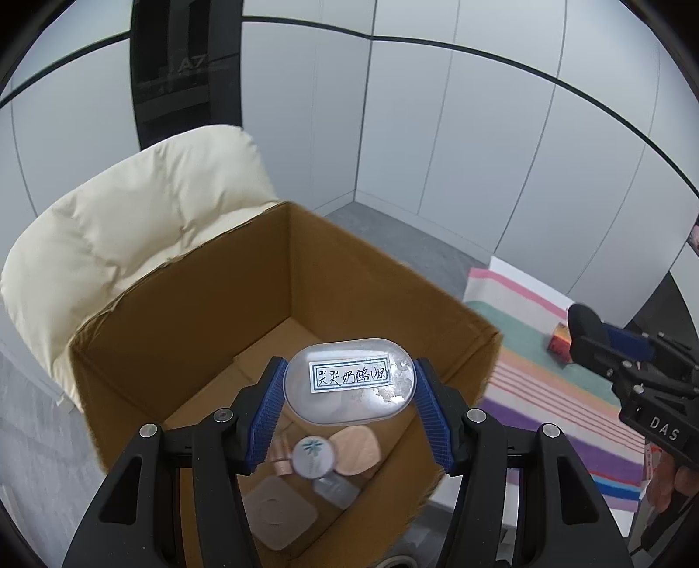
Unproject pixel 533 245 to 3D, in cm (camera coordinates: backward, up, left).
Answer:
(-105.4, 24.7, -90.3)

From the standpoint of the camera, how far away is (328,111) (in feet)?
3.35

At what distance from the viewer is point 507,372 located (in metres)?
0.37

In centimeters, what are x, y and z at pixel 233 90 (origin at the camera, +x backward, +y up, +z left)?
(-63.0, 67.9, 37.2)

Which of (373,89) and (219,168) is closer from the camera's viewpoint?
(219,168)

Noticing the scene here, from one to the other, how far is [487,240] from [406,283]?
3.923 feet

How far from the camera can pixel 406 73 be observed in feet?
3.03

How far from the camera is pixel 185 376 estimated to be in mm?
298

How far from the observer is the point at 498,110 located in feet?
2.62

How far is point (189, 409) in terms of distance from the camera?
0.32 m

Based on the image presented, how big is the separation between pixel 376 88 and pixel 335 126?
319mm

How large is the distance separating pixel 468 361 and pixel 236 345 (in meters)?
0.31

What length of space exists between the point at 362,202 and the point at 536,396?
1.48m

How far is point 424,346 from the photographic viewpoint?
0.947 feet

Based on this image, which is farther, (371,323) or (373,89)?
(373,89)

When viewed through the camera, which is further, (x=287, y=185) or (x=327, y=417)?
(x=287, y=185)

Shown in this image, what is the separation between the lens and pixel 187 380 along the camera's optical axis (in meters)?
0.30

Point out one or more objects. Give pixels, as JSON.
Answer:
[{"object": "dark wall panel", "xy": [188, 70]}, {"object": "clear oval case", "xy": [350, 387]}]
